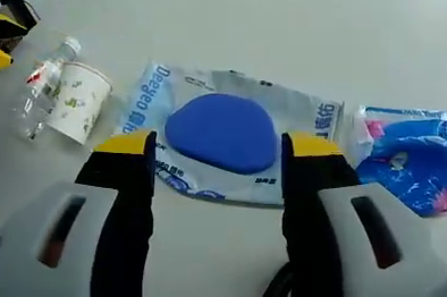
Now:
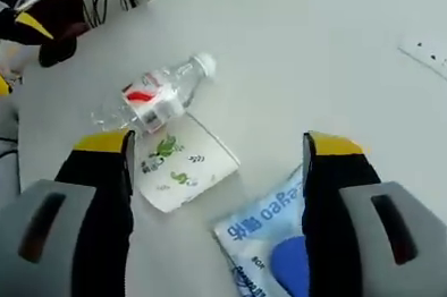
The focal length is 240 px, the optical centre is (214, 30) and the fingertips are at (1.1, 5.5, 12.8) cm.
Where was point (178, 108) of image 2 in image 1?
[60, 73]
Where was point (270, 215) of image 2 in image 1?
[145, 105]
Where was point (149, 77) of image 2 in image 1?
[37, 65]
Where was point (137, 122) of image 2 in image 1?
[40, 97]
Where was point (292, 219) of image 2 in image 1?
[165, 103]
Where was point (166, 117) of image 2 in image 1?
[55, 84]
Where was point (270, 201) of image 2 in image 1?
[139, 94]
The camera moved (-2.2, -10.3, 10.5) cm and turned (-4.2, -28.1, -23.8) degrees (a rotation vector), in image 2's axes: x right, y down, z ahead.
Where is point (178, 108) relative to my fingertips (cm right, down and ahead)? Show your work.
In image 1: (60, 73)
Lens distortion: too large to triangulate
Depth ≈ 26.0 cm
Right of the camera ≈ -4.1 cm
Down from the camera ≈ 8.9 cm
From the fingertips = (right, down, depth) − fingertips = (-4.1, 8.9, 26.0) − (1.1, 5.5, 12.8) = (-5.2, 3.4, 13.2) cm
Between the fingers? no
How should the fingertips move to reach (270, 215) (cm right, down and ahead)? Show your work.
In image 1: (145, 105)
Lens distortion: too large to triangulate
Depth ≈ 15.2 cm
Right of the camera ≈ 4.7 cm
Down from the camera ≈ 15.6 cm
From the fingertips = (right, down, depth) − fingertips = (4.7, 15.6, 15.2) − (1.1, 5.5, 12.8) = (3.6, 10.1, 2.4) cm
Between the fingers? no
